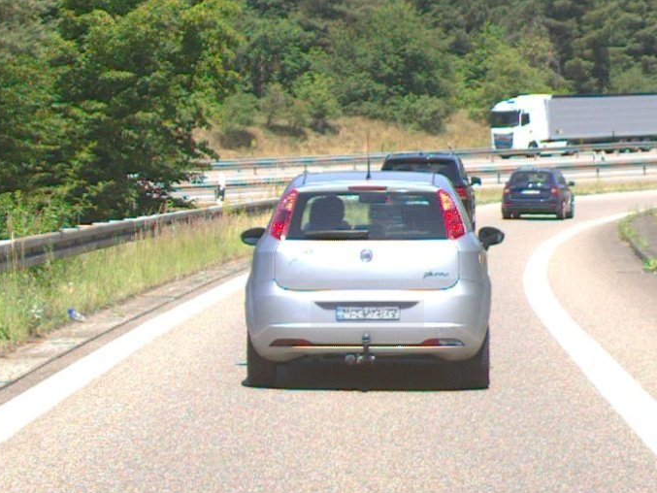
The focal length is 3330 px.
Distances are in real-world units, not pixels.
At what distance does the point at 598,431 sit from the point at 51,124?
121 ft

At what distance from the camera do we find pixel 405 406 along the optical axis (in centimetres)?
2082

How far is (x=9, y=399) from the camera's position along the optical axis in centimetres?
2068

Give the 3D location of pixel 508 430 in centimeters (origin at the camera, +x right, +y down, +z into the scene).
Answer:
(103, 105, 1918)

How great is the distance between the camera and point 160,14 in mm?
61793

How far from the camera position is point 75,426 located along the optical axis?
62.2ft

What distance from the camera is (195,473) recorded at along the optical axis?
16313mm

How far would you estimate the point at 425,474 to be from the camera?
16.2 meters

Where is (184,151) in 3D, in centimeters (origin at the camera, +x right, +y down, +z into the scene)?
(-292, -192, 6774)

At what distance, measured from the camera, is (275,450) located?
17.6m

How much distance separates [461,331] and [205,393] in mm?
1840

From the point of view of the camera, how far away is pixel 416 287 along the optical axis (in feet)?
69.3

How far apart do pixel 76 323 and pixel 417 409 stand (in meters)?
9.13

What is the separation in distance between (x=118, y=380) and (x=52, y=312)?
16.7ft

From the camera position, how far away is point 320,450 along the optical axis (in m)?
17.6

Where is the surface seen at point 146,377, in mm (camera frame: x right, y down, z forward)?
(-1267, 908, 23102)

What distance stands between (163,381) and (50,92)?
107ft
